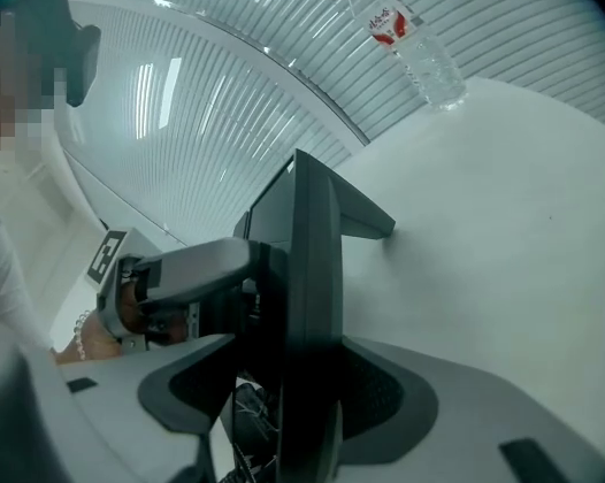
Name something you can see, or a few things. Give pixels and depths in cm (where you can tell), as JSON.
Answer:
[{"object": "telephone", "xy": [307, 344], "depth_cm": 8.3}, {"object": "clear water bottle", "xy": [411, 45]}]

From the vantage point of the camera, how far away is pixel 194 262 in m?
0.083

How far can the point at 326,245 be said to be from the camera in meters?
0.101

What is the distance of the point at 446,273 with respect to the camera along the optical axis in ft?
0.337

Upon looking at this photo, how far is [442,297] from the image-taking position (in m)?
0.097

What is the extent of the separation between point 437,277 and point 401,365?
2.99 inches

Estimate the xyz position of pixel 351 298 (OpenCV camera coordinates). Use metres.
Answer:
(0.048, 0.055, 0.161)

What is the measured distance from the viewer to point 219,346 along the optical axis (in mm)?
82

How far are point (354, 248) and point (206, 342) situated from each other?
0.170 m

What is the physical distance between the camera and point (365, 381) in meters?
0.068

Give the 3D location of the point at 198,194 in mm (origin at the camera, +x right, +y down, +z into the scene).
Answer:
(-404, -189, 608)

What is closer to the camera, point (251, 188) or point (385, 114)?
point (385, 114)

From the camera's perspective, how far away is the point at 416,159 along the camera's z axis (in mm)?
187

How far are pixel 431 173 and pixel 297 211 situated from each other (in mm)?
161

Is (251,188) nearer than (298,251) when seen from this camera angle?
No

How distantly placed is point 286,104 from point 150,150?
0.544 meters

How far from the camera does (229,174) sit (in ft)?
1.642

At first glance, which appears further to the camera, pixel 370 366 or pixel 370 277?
pixel 370 277
